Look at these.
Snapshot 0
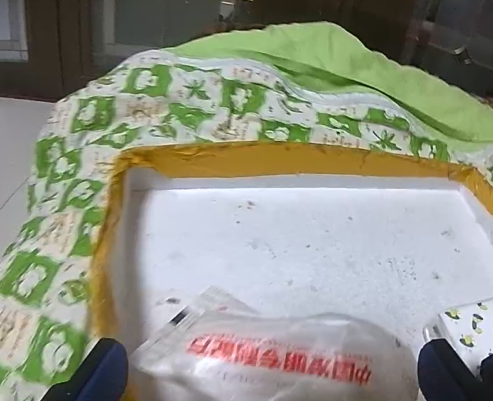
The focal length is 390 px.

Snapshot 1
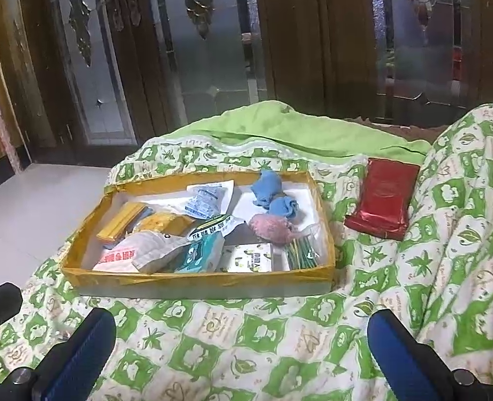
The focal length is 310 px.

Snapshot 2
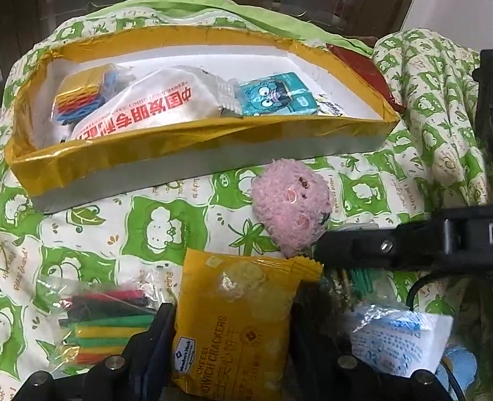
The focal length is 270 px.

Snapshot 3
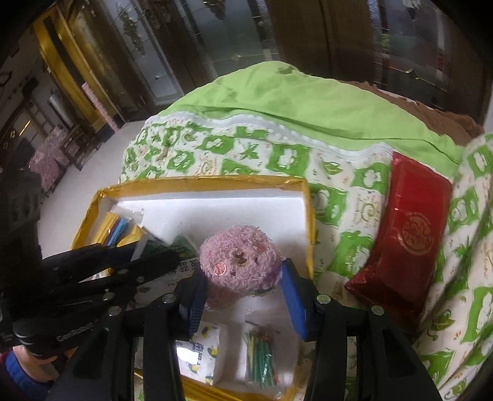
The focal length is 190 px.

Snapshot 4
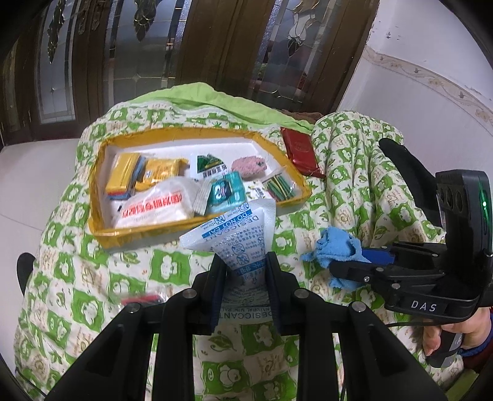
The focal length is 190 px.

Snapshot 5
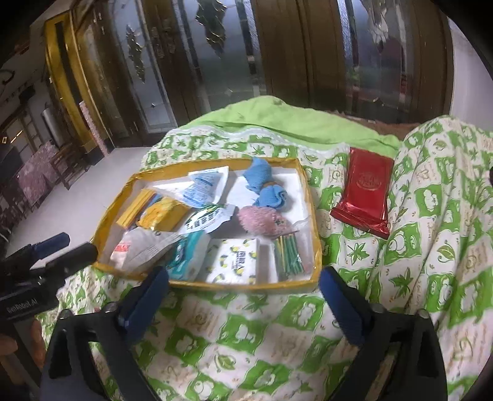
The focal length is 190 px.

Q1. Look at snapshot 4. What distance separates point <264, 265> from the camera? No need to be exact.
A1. Around 11 centimeters.

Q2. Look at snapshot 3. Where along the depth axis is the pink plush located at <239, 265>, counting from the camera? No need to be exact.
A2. Around 10 centimeters.

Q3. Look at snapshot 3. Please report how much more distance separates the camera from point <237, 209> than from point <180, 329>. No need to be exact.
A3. Around 13 centimeters.

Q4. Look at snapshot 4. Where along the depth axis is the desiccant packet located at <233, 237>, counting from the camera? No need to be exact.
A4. Around 11 centimeters.

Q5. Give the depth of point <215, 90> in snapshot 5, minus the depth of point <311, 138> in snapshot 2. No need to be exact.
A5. 83 centimeters.

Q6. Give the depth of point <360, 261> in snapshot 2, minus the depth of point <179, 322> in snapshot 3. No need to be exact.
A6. 5 centimeters.

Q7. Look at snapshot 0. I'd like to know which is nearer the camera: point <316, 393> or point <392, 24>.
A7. Point <316, 393>.

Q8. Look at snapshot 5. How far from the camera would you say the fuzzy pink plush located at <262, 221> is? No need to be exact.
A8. Around 21 centimeters.

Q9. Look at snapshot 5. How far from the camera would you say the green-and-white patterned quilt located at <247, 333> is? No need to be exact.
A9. Around 16 centimeters.

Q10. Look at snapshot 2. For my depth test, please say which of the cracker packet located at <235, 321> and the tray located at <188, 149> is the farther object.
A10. The tray.

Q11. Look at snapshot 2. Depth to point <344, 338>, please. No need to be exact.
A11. Around 10 centimeters.

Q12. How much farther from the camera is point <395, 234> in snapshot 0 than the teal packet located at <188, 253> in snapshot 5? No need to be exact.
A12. 10 centimeters.

